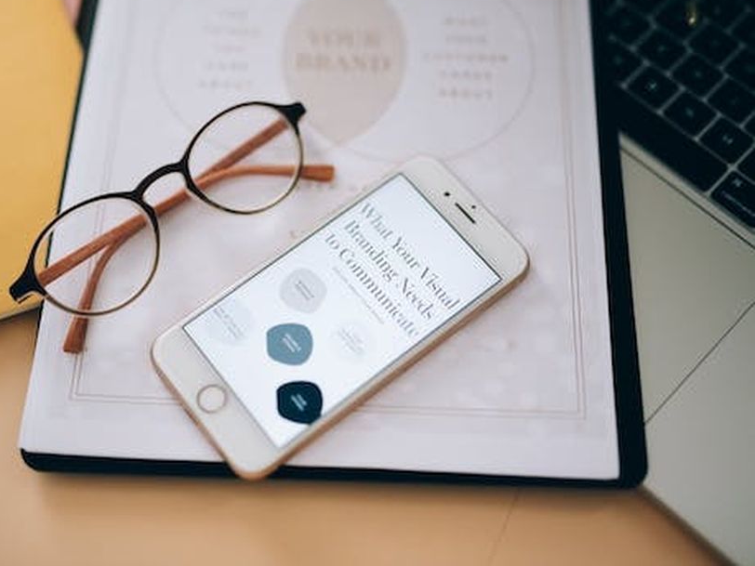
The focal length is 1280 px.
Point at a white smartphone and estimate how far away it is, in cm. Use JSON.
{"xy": [336, 316], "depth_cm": 48.4}
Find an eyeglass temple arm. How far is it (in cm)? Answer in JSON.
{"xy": [165, 206], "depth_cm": 50.6}
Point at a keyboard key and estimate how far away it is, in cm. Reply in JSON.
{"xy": [668, 142], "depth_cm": 51.3}
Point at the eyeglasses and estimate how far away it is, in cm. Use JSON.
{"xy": [129, 218], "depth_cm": 50.5}
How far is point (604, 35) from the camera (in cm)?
53.5
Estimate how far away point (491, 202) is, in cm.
50.8
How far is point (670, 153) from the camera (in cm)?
51.2
